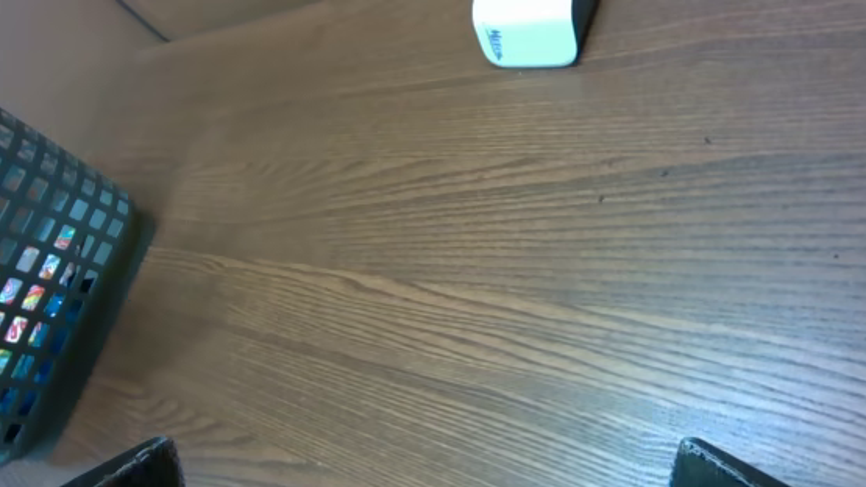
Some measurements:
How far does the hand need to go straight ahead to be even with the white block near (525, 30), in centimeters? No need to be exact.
The along-axis distance from the fingertips to the white block near (525, 30) works out to 39 centimeters.
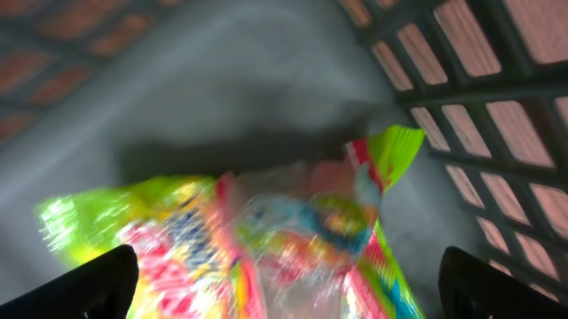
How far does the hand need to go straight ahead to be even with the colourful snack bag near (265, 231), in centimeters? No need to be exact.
The along-axis distance from the fingertips to the colourful snack bag near (265, 231) works out to 4 centimeters.
